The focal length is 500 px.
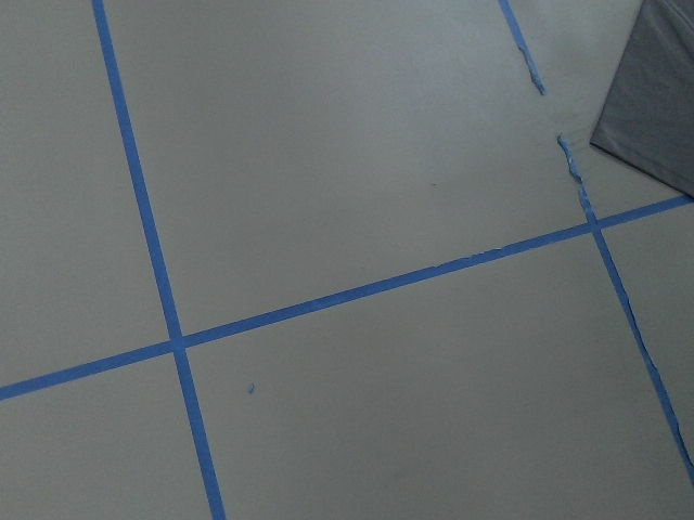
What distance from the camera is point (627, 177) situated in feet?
1.673

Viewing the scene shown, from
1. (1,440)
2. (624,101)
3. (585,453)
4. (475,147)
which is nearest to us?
(1,440)

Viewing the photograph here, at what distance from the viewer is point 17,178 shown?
1.408ft

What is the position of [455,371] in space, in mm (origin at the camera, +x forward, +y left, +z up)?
(445, -96, -96)

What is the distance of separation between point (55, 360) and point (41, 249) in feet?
0.305

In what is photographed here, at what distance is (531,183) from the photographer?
1.620 ft

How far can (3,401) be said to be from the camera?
392 millimetres

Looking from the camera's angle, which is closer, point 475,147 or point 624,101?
point 475,147

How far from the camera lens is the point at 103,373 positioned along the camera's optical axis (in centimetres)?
40.6

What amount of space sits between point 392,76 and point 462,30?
9.6cm

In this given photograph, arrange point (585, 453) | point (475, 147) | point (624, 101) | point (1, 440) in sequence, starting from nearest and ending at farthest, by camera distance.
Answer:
point (1, 440), point (585, 453), point (475, 147), point (624, 101)

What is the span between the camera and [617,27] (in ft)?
1.799

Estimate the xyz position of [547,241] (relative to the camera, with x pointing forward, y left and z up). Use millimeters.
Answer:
(483, -191, 21)

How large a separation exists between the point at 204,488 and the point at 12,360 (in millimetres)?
183

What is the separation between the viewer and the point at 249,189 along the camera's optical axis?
45.5cm

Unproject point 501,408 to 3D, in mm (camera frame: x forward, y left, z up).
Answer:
(443, -135, -129)

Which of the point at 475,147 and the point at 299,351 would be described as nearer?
the point at 299,351

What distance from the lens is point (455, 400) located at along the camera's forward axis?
0.440 m

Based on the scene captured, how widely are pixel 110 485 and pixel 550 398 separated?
37.4 centimetres

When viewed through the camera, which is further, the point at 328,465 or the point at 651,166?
the point at 651,166

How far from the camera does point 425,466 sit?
425 millimetres

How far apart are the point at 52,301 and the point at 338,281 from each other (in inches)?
9.33

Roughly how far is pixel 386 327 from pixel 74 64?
1.213 ft
